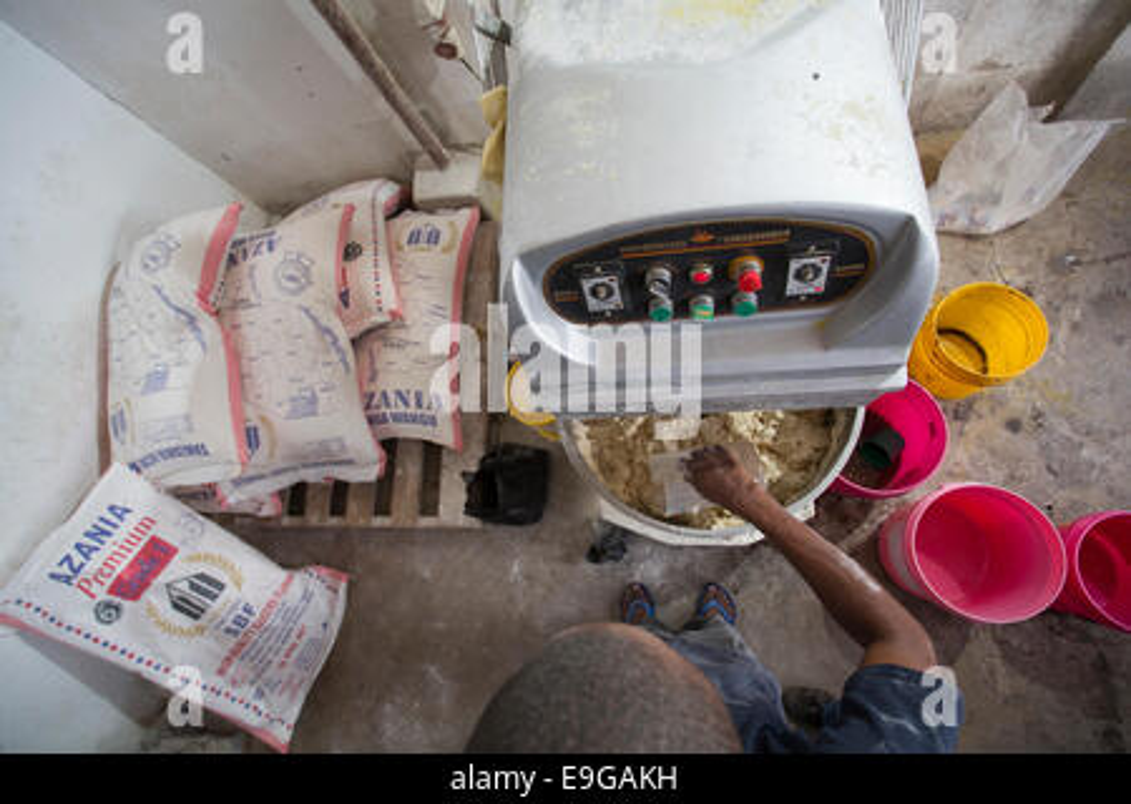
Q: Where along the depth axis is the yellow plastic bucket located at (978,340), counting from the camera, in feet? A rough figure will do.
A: 4 feet
